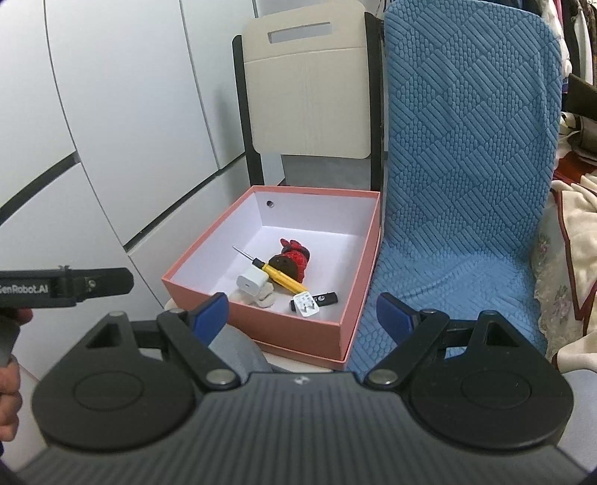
> The salmon-pink box seen at (299, 328) or the yellow-handled screwdriver seen at (284, 279): which one is nearer the camera?
(A) the salmon-pink box
(B) the yellow-handled screwdriver
A
> Can you measure the yellow-handled screwdriver seen at (284, 279) to the spot at (284, 290)?
(A) 4.2 centimeters
(B) 8.2 centimeters
A
> farther from camera: the spot at (385, 36) than the blue quilted chair cover seen at (466, 187)?
(A) No
(B) Yes
A
> The spot at (507, 278): less than 21 centimeters from camera?
(A) No
(B) Yes
A
> Nearer to camera: the spot at (322, 326), or the spot at (284, 290)?
(A) the spot at (284, 290)
(B) the spot at (322, 326)
B
> Camera distance of the spot at (334, 79)?
(A) 12.7 centimeters
(B) 96.2 centimeters
(C) 24.9 centimeters
(D) 49.0 centimeters
D
